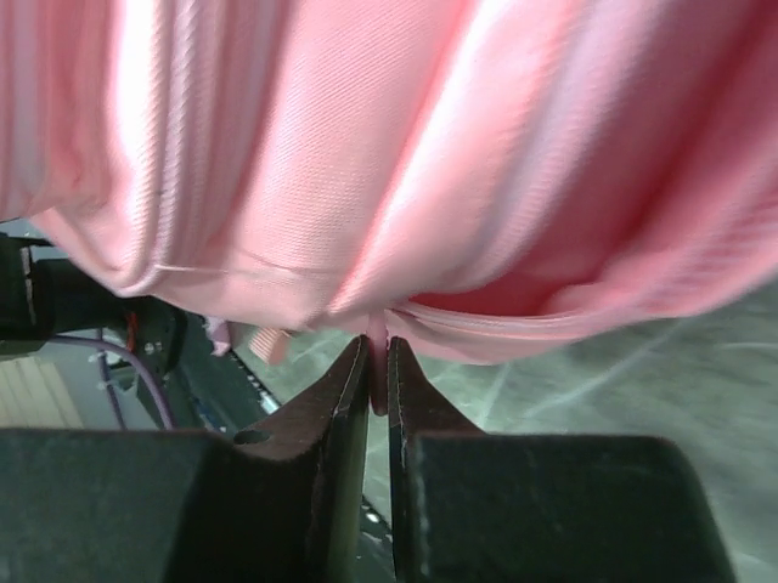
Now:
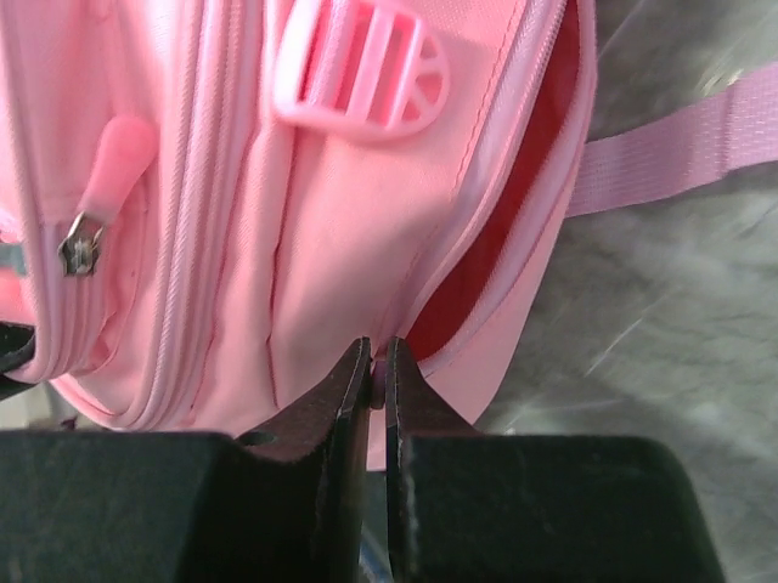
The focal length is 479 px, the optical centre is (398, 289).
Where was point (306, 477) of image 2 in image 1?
on the gripper
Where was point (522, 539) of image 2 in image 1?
on the gripper
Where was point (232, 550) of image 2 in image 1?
on the gripper
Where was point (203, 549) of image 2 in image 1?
on the gripper
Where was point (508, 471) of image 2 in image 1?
on the gripper
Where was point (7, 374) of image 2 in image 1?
moved
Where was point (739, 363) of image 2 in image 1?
out of view
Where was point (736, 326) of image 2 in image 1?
out of view
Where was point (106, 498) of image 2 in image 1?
on the gripper
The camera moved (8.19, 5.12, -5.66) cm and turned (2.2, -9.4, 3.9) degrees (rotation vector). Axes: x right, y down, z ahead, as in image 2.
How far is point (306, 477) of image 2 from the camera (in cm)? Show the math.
Same point in image 1: it moves with the camera, so can't triangulate
Depth: about 4.7 cm
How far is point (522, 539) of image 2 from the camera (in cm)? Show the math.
Same point in image 1: it moves with the camera, so can't triangulate
Depth: about 2.9 cm
